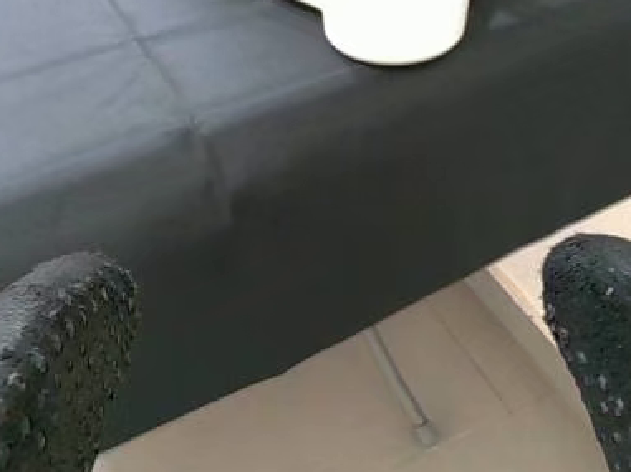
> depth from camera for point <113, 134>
217 millimetres
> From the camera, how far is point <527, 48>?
244 millimetres
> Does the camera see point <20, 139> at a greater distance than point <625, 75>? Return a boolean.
False
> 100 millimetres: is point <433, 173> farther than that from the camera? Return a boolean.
True
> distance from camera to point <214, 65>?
241 millimetres
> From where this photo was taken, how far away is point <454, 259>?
263 millimetres
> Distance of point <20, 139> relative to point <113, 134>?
31 millimetres
